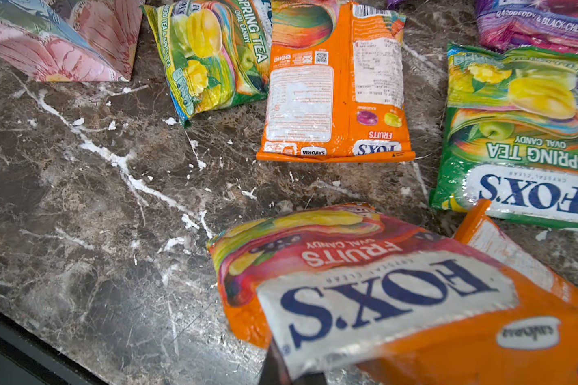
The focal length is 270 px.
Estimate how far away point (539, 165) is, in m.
0.21
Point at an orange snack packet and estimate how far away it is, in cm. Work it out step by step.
Position in the image: (335, 109)
Opposite edges: (335, 161), (342, 0)
Apparent size = sqrt((342 - 335)**2 + (161 - 0)**2) = 161 px
Actual size ~ 14.1 cm
Depth = focal length * actual size / apparent size = 270 * 14.1 / 161 = 23.6 cm
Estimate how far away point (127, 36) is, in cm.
27.7
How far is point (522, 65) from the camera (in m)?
0.23
